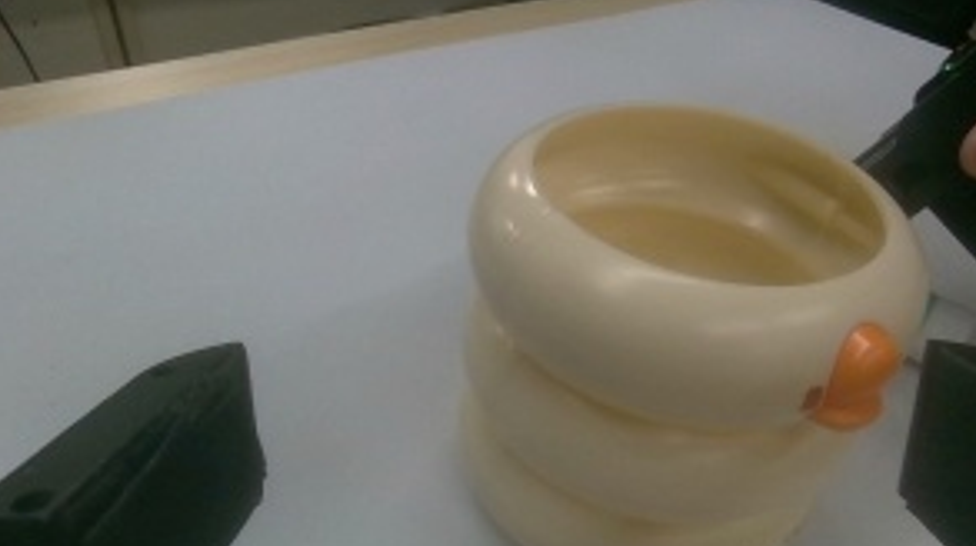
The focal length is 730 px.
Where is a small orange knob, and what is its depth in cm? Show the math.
Location: (871, 357)
Edges: (831, 427), (888, 333)
Size in pixels = sqrt((888 - 831)**2 + (427 - 333)**2) = 110 px
True size ~ 2.0 cm
Distance from the camera = focal length * true size / size in pixels = 730 * 2.0 / 110 = 13.3 cm
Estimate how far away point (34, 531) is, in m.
0.056
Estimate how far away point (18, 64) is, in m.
1.230
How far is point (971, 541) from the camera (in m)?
0.085
